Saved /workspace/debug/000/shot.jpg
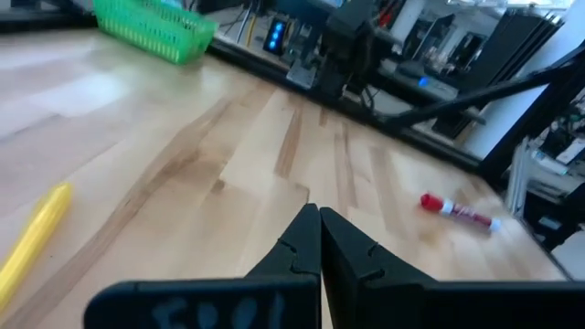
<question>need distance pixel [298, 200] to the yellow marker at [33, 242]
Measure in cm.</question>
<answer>around 19.3 centimeters</answer>
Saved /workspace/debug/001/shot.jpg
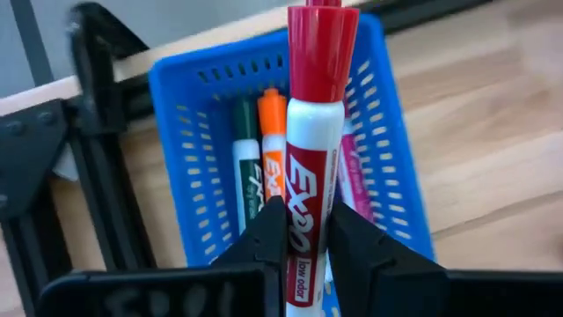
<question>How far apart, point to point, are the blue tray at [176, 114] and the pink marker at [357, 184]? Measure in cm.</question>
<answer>around 10.7 centimeters</answer>
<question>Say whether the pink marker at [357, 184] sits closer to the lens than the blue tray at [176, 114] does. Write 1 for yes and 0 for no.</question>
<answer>0</answer>
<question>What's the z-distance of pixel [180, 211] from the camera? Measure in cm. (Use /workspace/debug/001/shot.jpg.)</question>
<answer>around 12.8 centimeters</answer>
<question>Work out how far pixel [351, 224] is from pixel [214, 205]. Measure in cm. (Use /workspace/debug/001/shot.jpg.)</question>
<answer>around 9.6 centimeters</answer>
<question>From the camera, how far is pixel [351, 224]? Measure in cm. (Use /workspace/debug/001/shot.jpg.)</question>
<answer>around 8.1 centimeters</answer>
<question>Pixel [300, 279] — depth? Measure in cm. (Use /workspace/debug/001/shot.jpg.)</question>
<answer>around 9.5 centimeters</answer>
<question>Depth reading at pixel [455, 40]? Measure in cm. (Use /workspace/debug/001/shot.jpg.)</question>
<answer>around 18.8 centimeters</answer>
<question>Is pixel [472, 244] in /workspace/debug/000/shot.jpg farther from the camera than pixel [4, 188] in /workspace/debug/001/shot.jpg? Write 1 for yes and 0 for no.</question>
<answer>1</answer>
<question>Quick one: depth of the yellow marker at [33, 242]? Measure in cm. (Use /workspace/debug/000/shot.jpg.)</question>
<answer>around 15.0 centimeters</answer>
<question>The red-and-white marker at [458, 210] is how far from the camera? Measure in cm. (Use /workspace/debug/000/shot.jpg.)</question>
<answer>around 38.1 centimeters</answer>
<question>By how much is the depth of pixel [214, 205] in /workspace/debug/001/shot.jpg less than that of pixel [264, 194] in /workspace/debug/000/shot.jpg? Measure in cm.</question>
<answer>11.5 centimeters</answer>
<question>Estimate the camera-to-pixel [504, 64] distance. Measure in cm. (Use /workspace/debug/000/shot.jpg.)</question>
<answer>around 326.5 centimeters</answer>
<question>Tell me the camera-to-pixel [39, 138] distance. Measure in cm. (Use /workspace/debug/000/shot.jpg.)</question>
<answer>around 21.7 centimeters</answer>
